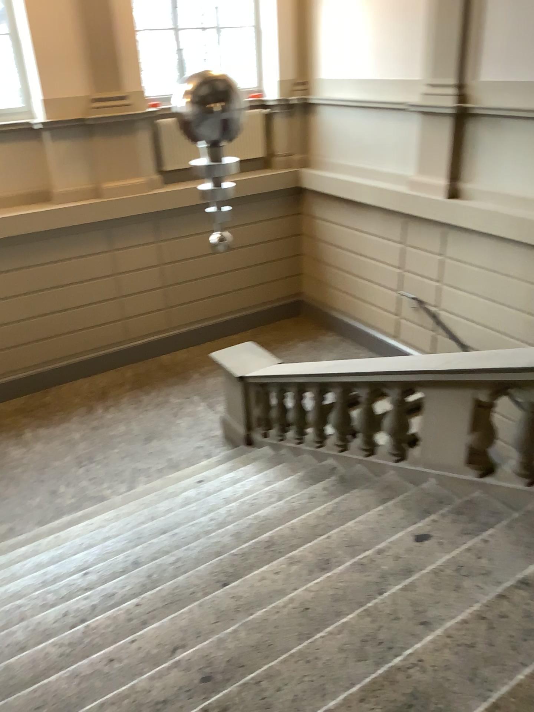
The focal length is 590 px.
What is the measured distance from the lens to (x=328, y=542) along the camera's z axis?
3219 mm

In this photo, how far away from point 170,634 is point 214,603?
268 mm

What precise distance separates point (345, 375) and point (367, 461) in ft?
2.44

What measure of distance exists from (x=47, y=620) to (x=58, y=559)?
879 mm

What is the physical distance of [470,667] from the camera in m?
2.02

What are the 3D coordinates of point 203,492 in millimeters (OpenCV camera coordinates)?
(-497, 1139, 4676)

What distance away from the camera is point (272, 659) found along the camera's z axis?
2.32 m

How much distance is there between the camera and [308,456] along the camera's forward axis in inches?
191

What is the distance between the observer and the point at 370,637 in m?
2.30

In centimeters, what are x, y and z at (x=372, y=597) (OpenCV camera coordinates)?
(46, 107, 254)

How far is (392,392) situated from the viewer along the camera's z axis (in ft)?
12.9

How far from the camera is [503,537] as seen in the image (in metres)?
2.79

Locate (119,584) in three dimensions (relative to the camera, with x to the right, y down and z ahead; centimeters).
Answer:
(-83, 135, 337)

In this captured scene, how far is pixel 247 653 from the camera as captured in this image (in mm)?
2438

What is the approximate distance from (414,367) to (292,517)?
3.96ft

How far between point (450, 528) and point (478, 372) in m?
0.81

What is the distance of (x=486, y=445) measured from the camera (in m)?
3.27
